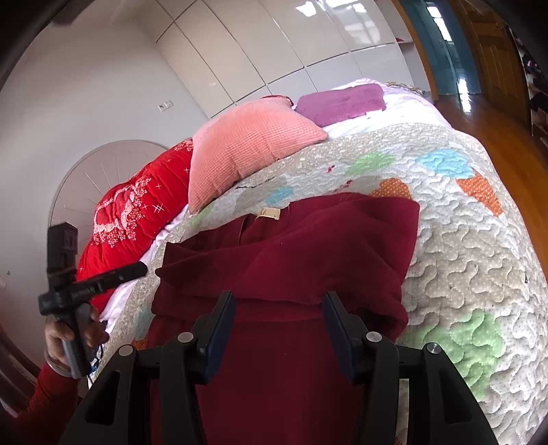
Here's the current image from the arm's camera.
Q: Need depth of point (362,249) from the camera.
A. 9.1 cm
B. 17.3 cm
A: B. 17.3 cm
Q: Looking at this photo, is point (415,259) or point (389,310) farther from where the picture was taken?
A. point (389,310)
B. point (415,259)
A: B. point (415,259)
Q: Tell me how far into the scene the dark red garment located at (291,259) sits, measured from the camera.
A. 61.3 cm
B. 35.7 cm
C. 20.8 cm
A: C. 20.8 cm
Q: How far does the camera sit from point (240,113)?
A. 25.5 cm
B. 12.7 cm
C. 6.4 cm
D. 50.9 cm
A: D. 50.9 cm
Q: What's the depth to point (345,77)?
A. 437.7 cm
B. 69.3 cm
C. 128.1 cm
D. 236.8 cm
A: C. 128.1 cm
